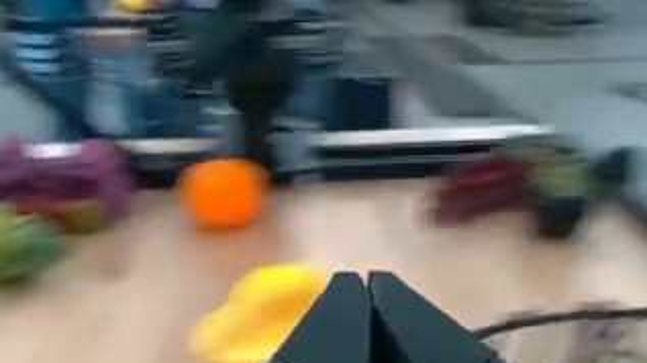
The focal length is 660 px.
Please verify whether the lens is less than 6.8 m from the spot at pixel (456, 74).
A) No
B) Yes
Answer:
B
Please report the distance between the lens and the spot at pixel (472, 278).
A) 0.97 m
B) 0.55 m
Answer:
B
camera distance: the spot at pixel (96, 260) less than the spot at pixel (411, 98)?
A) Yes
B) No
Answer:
A
